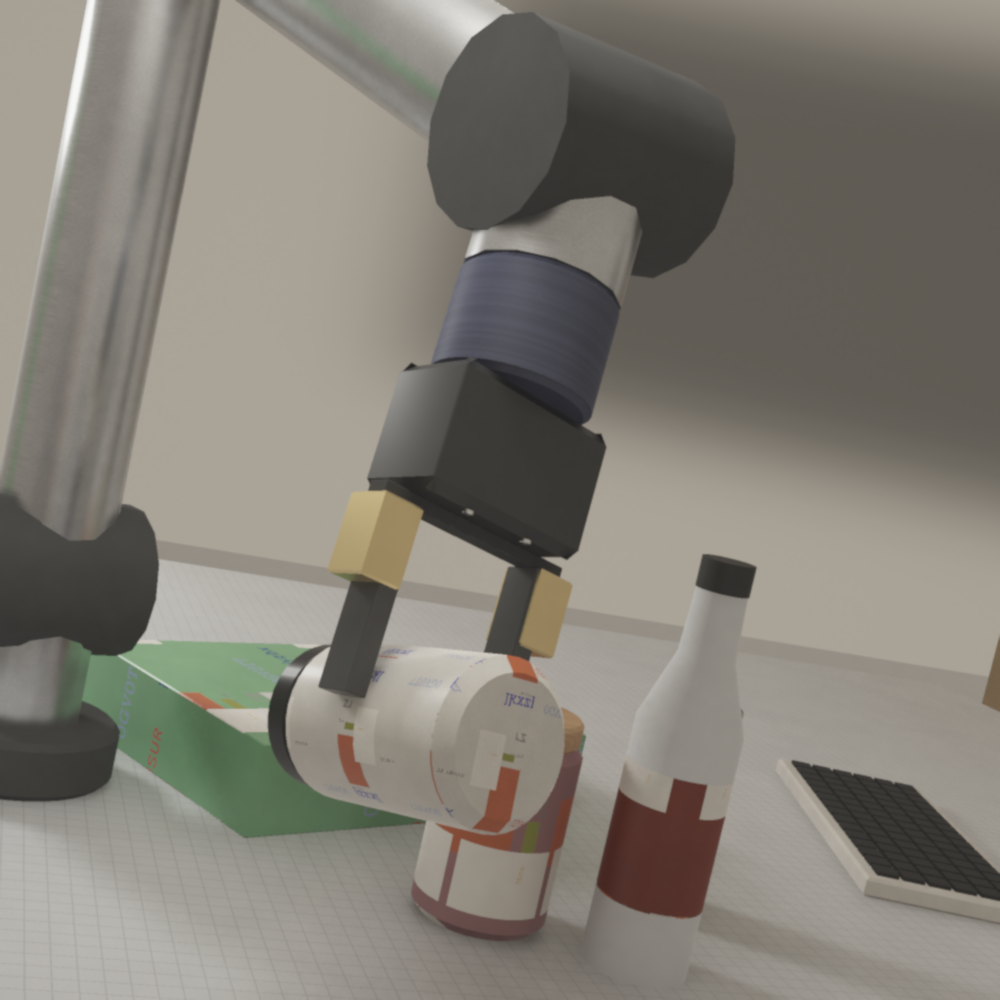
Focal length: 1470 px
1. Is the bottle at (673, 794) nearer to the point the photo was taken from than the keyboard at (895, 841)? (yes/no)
Yes
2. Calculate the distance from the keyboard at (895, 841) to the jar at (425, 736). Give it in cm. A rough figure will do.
69
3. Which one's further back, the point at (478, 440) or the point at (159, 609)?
point at (159, 609)
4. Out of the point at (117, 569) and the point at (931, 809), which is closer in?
point at (117, 569)
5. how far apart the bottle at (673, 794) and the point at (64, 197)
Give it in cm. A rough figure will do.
48
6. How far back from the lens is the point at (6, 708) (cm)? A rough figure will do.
87
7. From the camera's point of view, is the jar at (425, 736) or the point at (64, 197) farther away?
point at (64, 197)
